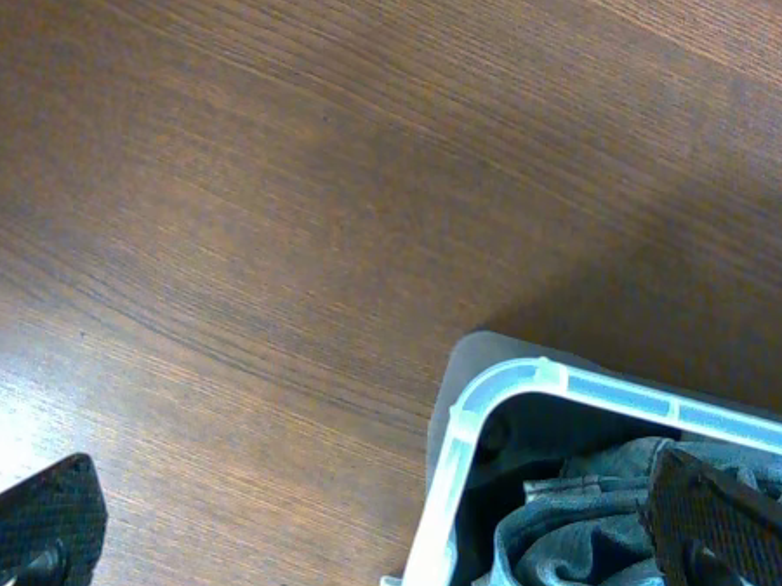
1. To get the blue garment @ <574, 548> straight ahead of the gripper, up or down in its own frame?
down
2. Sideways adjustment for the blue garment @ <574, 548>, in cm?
right by 7.0
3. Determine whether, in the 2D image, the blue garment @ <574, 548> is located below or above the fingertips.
below
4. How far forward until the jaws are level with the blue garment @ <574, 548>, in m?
0.068
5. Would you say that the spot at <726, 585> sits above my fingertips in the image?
no
